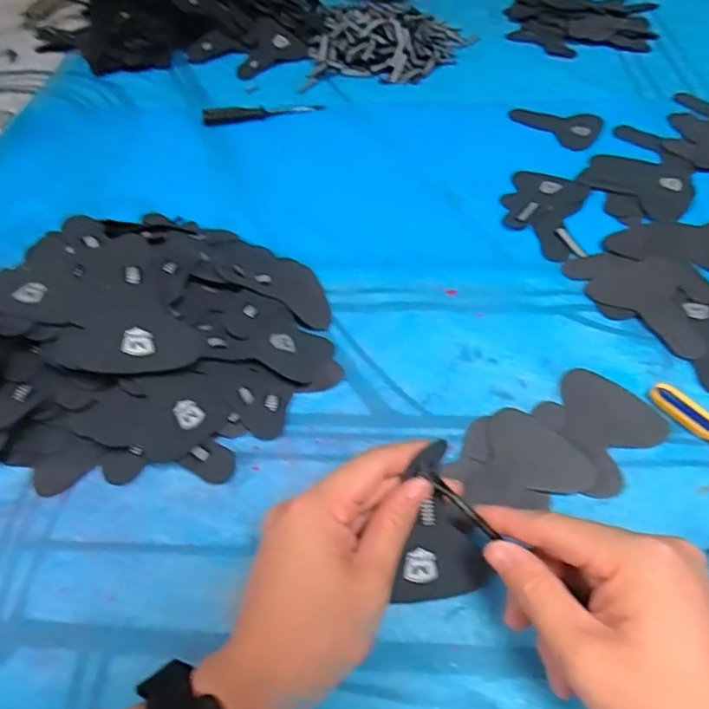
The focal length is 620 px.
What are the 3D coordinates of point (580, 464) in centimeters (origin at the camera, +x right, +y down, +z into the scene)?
(14.6, 7.1, 40.2)

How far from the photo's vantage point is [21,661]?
0.346 metres

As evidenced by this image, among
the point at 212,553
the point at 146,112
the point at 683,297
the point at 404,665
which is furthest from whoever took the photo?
the point at 146,112

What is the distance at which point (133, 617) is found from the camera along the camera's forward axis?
0.355 metres

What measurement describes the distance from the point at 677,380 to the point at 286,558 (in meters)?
0.307

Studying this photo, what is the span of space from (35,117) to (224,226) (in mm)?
368

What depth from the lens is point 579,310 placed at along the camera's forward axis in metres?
0.486

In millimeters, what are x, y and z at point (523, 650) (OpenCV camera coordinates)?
(91, 159, 333)

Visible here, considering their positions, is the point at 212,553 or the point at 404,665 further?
the point at 212,553

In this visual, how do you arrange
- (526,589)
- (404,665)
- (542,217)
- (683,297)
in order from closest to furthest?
(526,589)
(404,665)
(683,297)
(542,217)

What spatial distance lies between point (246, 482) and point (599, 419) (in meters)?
0.242

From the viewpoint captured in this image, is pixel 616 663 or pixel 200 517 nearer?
pixel 616 663

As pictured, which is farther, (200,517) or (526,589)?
(200,517)

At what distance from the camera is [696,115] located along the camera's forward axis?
66.7cm

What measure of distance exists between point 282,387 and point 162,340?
0.091 meters

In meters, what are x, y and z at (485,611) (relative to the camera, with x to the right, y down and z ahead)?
(0.074, 0.144, 0.348)

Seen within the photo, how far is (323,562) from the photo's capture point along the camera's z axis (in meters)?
0.292

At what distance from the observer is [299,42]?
81.6cm

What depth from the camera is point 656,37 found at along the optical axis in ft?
2.622

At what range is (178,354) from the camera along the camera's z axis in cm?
41.4

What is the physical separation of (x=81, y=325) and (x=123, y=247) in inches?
2.76

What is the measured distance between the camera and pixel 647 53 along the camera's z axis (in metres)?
0.780

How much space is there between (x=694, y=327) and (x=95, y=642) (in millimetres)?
456
